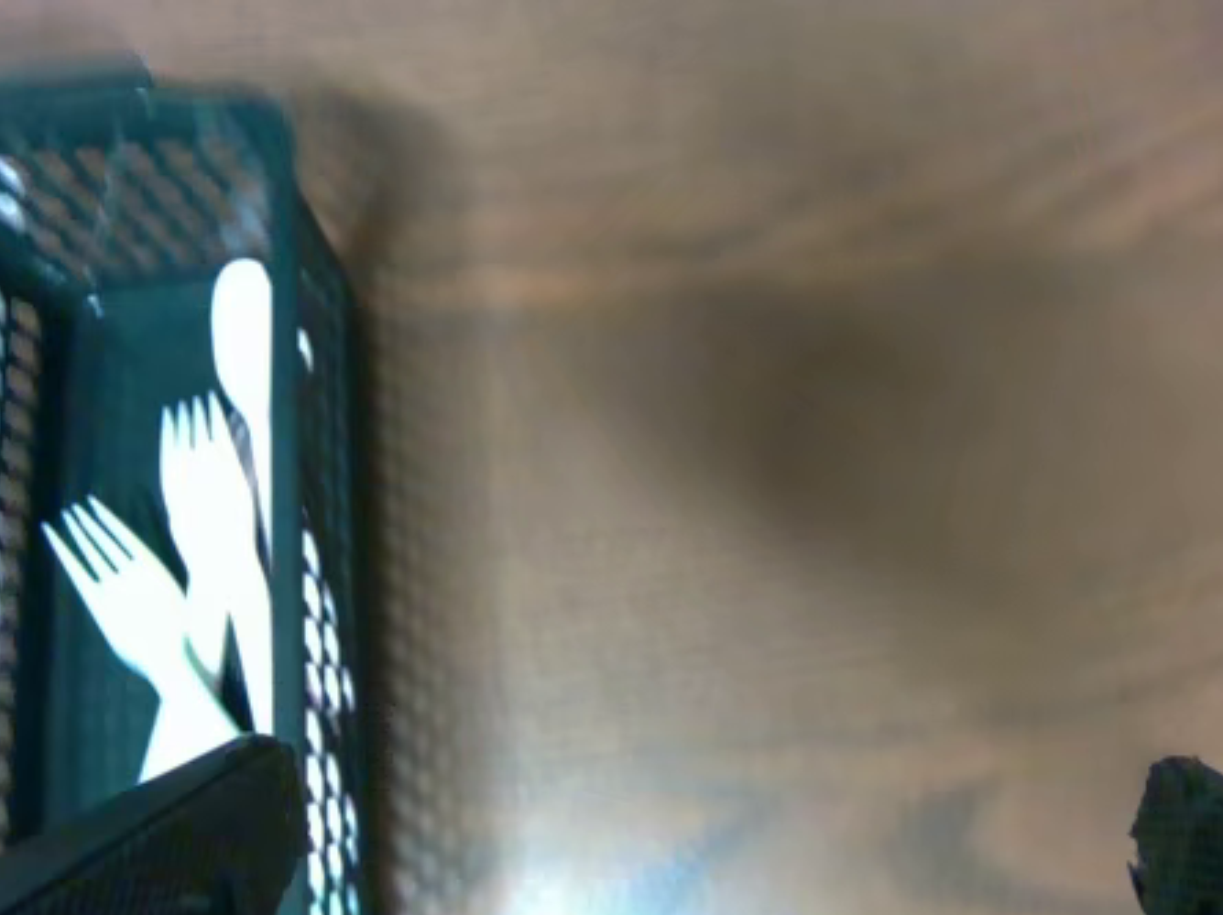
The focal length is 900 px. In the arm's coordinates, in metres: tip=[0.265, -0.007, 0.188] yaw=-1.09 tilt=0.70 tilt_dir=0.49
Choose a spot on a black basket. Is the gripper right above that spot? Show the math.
Black basket: at (89, 190)
Where the gripper would land: (719, 763)
Gap right in the picture ~ -0.191 m
Gap up in the picture ~ 0.166 m
Picture right, in the arm's axes = (cos(yaw), sin(yaw)) = (cos(-1.09), sin(-1.09)) = (0.462, -0.887)
Picture up, in the arm's axes = (-sin(yaw), cos(yaw)) = (0.887, 0.462)
Move = gap right * picture right + gap up * picture up = -0.191 * (0.462, -0.887) + 0.166 * (0.887, 0.462) = (0.059, 0.246) m
Goal = tip + move = (0.265, -0.007) + (0.059, 0.246) = (0.324, 0.239) m
Length of the move = sqrt(0.059**2 + 0.246**2) = 0.253 m
Lined up (within 0.02 m)? 0.253 >= 0.02, so no
